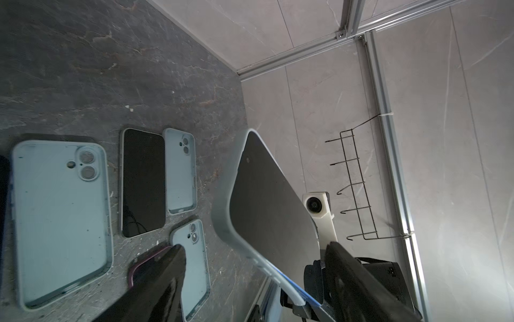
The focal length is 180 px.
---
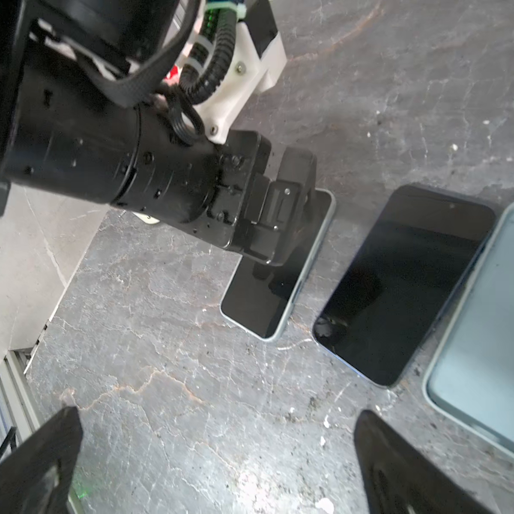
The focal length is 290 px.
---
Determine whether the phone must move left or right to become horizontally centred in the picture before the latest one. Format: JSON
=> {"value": "right"}
